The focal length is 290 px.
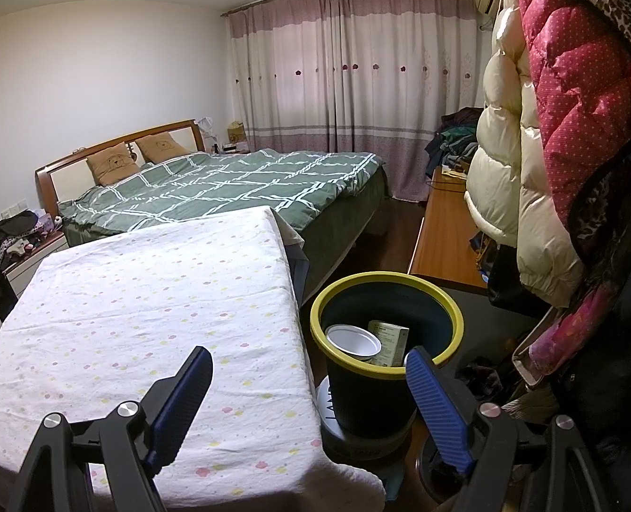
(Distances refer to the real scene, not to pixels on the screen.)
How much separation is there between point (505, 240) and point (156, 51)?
340.9 centimetres

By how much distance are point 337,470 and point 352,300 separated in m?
0.326

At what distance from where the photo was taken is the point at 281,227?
2.184 feet

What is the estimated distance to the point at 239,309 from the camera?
14.30 inches

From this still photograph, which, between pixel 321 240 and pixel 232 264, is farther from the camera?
pixel 321 240

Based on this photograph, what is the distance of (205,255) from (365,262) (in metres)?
1.564

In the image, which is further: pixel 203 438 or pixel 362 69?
pixel 362 69

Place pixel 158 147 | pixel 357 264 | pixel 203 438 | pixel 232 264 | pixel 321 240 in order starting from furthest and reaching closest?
pixel 158 147 → pixel 357 264 → pixel 321 240 → pixel 232 264 → pixel 203 438

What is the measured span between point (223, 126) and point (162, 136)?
1.098 meters

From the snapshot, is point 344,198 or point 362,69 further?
point 362,69

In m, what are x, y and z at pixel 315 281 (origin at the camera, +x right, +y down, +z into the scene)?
(0.002, 0.111, 1.256)

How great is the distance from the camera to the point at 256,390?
0.821 feet

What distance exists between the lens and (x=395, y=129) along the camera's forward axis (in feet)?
8.814

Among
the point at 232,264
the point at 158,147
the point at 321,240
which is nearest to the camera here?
the point at 232,264

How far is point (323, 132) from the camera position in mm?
3017

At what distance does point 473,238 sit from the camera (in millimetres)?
833

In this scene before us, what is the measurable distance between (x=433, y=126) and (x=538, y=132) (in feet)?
8.755

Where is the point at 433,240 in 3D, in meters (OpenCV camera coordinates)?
(0.385, -0.054, 0.893)

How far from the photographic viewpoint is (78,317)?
1.130 feet

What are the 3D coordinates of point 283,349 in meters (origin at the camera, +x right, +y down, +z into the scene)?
(-0.034, 0.099, 0.297)

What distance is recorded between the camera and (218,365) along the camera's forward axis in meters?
0.278

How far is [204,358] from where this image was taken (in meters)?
0.103

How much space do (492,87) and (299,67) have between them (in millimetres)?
3108
